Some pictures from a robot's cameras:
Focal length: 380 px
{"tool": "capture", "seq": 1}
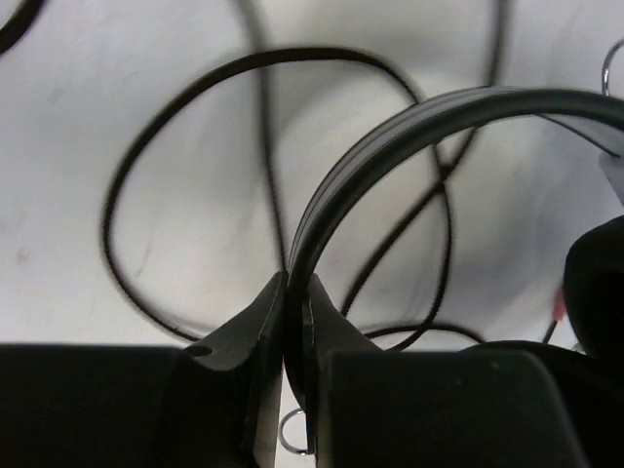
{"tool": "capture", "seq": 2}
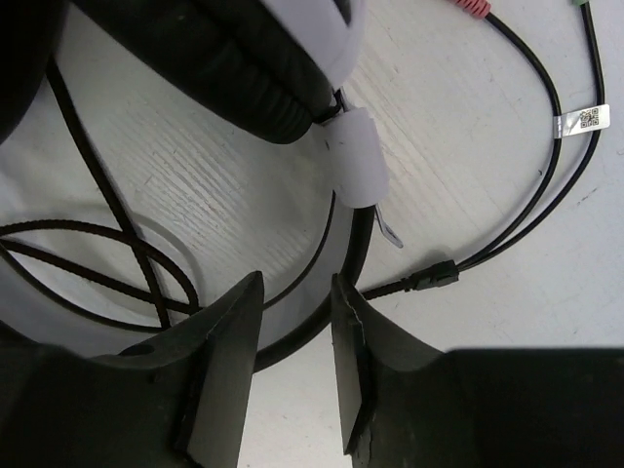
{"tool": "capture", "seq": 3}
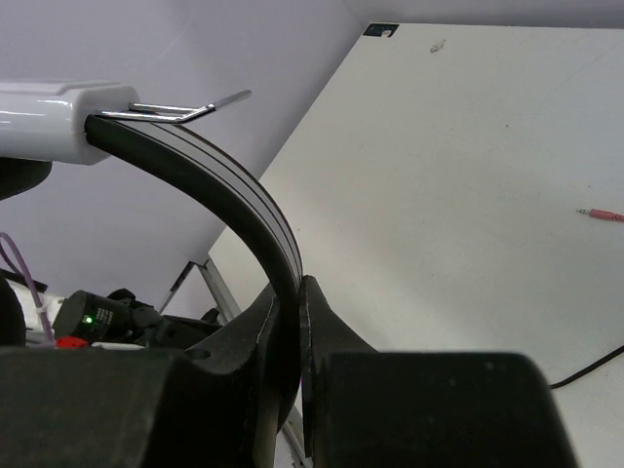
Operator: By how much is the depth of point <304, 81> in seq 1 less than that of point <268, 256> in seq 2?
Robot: 3.9 cm.
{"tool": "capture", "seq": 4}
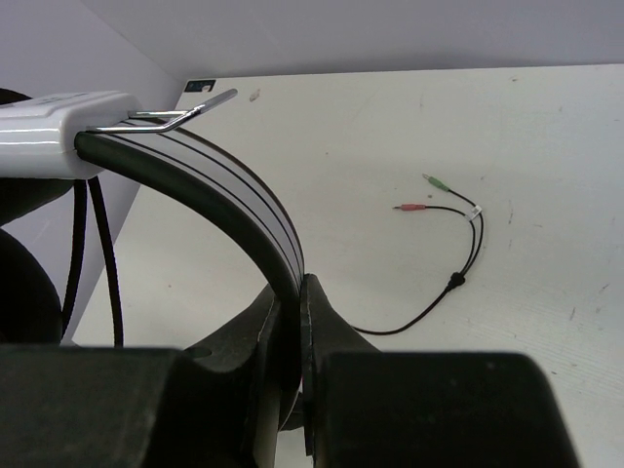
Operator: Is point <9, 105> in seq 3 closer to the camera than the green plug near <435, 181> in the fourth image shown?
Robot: Yes.
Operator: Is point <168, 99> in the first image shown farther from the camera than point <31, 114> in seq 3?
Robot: Yes.
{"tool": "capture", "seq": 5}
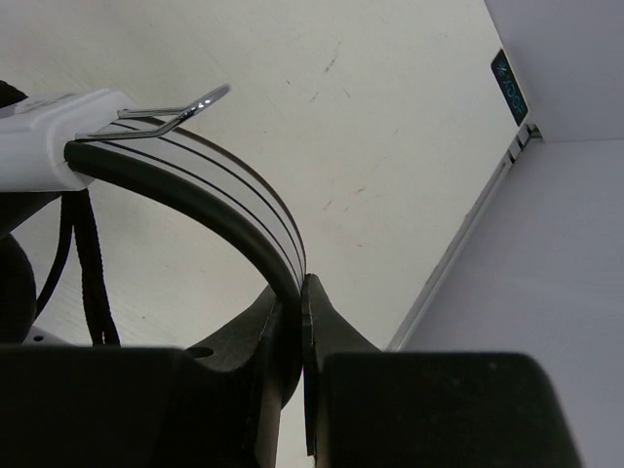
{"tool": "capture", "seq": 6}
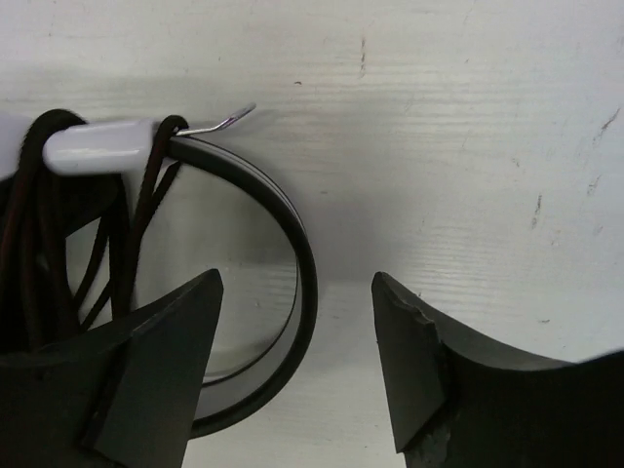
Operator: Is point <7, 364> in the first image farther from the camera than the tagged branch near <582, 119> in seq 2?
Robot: No.
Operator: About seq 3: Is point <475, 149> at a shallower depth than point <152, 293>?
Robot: Yes.
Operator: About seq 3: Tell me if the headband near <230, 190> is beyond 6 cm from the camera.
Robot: Yes.
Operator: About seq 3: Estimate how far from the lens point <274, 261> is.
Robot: 10.6 cm.
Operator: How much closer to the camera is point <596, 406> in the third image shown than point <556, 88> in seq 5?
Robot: 14.2 cm.
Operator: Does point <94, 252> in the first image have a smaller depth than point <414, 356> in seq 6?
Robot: No.
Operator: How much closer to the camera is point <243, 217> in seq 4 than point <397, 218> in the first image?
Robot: 9.0 cm.
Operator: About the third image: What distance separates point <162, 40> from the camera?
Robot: 75.6 cm.
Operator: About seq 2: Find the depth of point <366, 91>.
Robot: 16.0 cm.
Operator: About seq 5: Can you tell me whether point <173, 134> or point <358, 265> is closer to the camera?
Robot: Point <173, 134>.
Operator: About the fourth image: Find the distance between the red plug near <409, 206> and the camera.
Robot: 56.4 cm.
